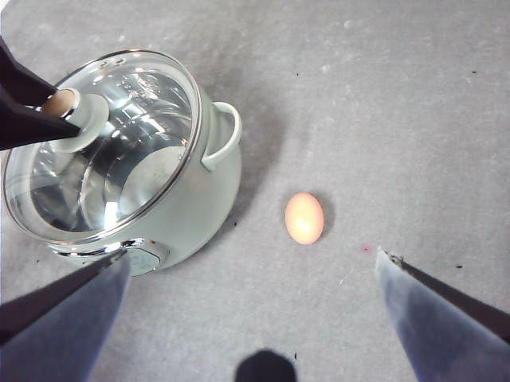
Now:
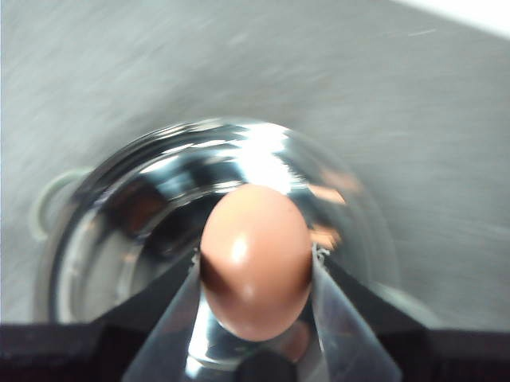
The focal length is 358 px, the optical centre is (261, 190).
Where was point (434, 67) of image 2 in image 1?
out of view
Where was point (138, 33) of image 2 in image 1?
[49, 71]
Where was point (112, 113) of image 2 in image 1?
hidden
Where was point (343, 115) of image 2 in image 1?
[203, 55]
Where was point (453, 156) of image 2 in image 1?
[280, 45]
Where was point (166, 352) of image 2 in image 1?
on the gripper
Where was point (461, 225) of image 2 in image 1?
[296, 83]
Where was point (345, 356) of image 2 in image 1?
on the gripper
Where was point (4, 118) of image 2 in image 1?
out of view
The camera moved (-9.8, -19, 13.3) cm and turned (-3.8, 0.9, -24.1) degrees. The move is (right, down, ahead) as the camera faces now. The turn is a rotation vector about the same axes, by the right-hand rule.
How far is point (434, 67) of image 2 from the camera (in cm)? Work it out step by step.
Same point in image 1: out of view, so can't triangulate
Depth by eye ≈ 45.8 cm
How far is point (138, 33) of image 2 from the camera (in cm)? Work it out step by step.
Same point in image 1: (49, 71)
Lens distortion: small
Corrected for the turn = (49, 71) rotated by (3.8, -0.9, 24.1) degrees = (110, -38)
Disparity in y = -38 - 33 = -71 px
Pixels from centre = -38 - 190 = -228 px
Depth = (focal length * move down - pixels from centre * move ahead) / disparity = (358 * (-19) - (-228) * 13.3) / (-71) = (-6802 - (-3032.4)) / (-71) = -3769.6 / (-71) = 53.1 cm
